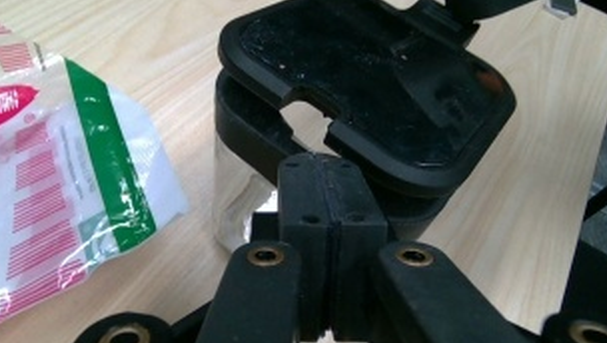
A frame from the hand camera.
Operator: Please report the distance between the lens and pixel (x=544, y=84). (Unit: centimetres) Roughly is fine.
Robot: 30
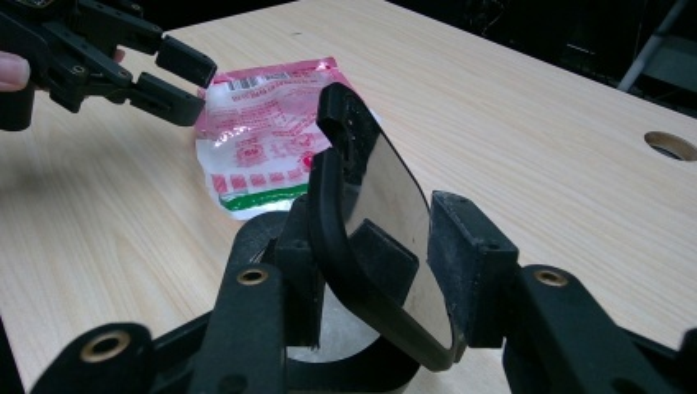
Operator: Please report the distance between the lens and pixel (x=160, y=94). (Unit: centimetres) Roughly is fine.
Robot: 23
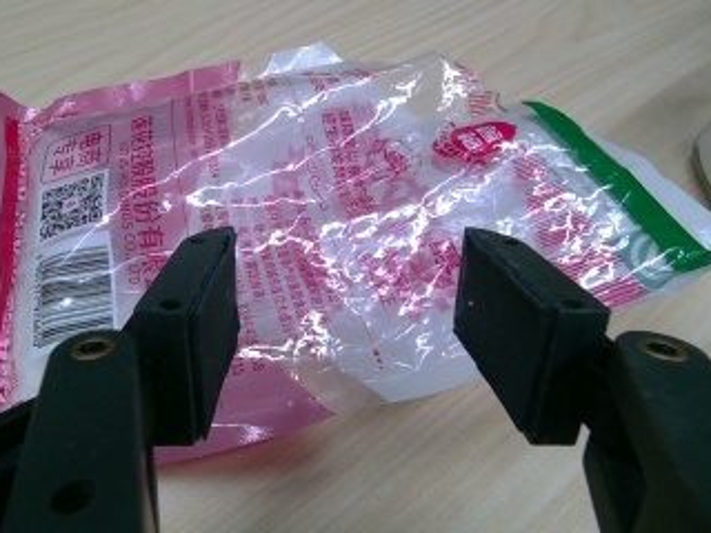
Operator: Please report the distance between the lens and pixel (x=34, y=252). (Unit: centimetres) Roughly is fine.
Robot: 14
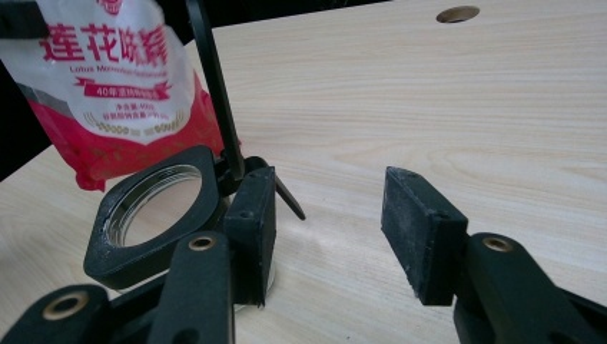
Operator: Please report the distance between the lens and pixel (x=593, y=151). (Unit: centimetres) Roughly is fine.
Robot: 20
